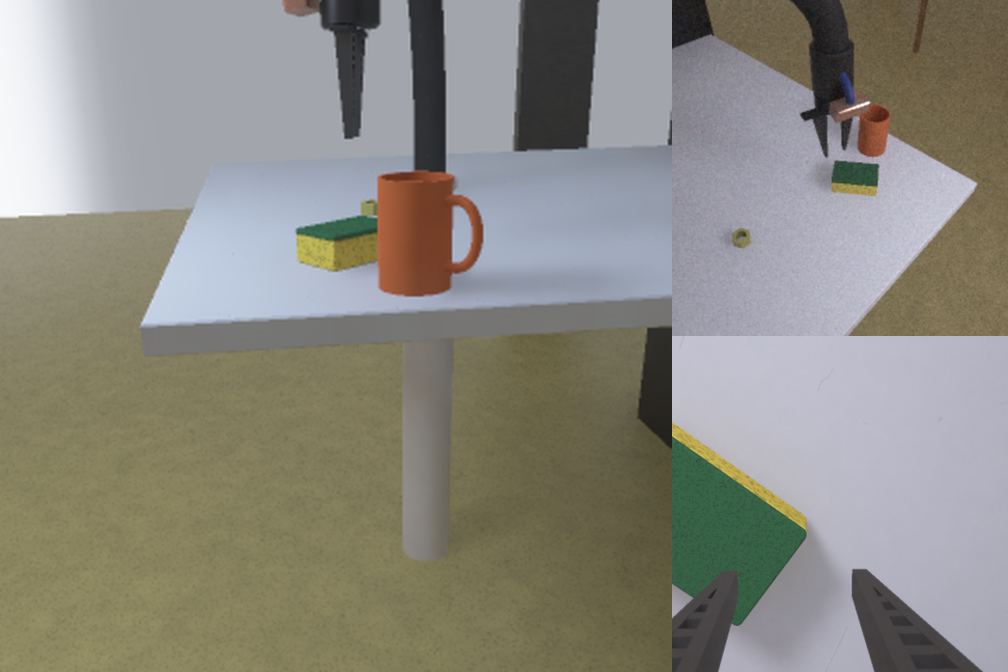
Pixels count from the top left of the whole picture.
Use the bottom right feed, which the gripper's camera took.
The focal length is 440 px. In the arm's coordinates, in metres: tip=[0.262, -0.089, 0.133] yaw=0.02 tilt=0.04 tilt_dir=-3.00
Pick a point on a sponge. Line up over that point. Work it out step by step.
Sponge: at (695, 516)
Going straight down, the gripper lands at: (801, 504)
Error right in the picture ≈ -0.053 m
Error up in the picture ≈ 0.002 m
Picture right, in the arm's axes = (cos(yaw), sin(yaw)) = (cos(0.02), sin(0.02)) = (1.000, 0.020)
Picture up, in the arm's axes = (-sin(yaw), cos(yaw)) = (-0.020, 1.000)
Move = error right × picture right + error up × picture up = -0.053 × (1.000, 0.020) + 0.002 × (-0.020, 1.000) = (-0.053, 0.001) m
Goal = tip + move = (0.262, -0.089) + (-0.053, 0.001) = (0.209, -0.088) m
Distance to move = √((-0.053)² + 0.001²) = 0.053 m
Lined up before the move (within 0.02 m)? 0.053 ≥ 0.02, so no
